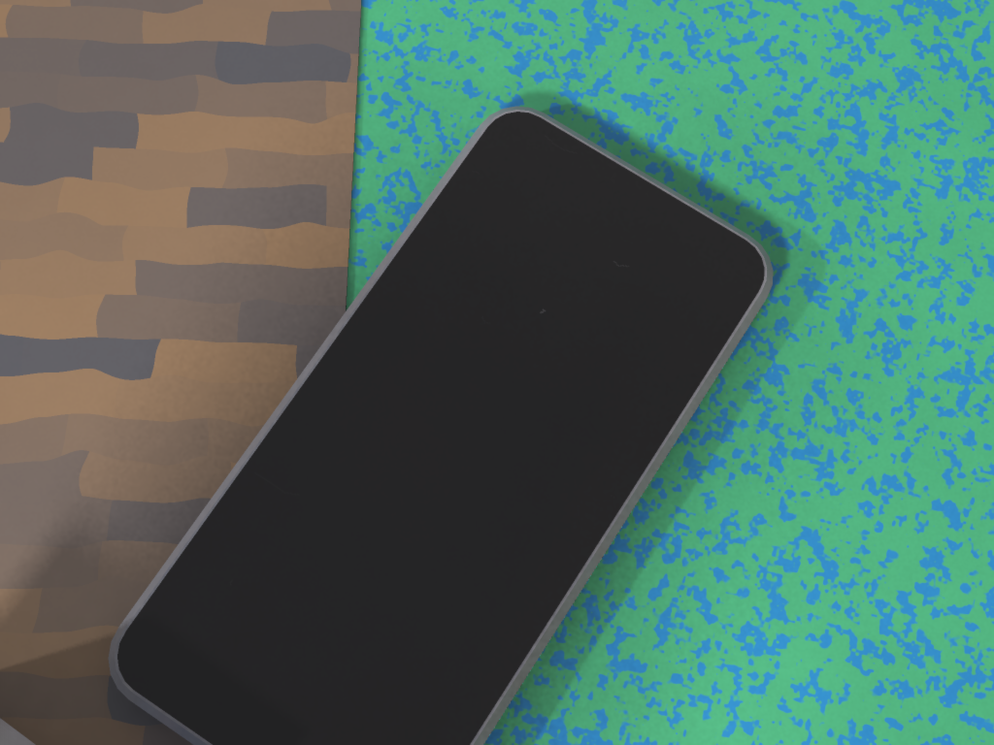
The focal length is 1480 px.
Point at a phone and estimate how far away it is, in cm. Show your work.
Location: (448, 457)
Endpoints: (302, 371), (591, 574)
Span in the image = √((591 - 302)² + (574 - 371)²) = 353 px
Real span ≈ 6.8 cm
Distance from the camera = focal length × real span / span in the image = 1480 × 6.8 / 353 = 28.5 cm
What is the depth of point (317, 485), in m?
0.282
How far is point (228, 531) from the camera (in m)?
0.279
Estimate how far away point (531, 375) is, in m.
0.289
